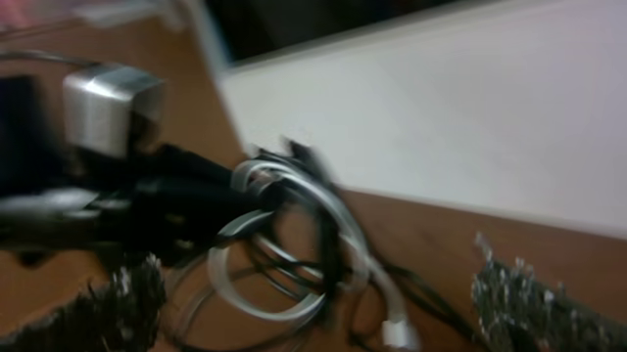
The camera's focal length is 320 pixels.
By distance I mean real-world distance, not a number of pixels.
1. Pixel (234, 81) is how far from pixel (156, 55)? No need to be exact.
approximately 9 inches
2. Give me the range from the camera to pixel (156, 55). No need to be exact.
approximately 36 inches
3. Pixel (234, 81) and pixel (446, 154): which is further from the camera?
pixel (234, 81)
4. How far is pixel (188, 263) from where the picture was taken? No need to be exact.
approximately 8 inches
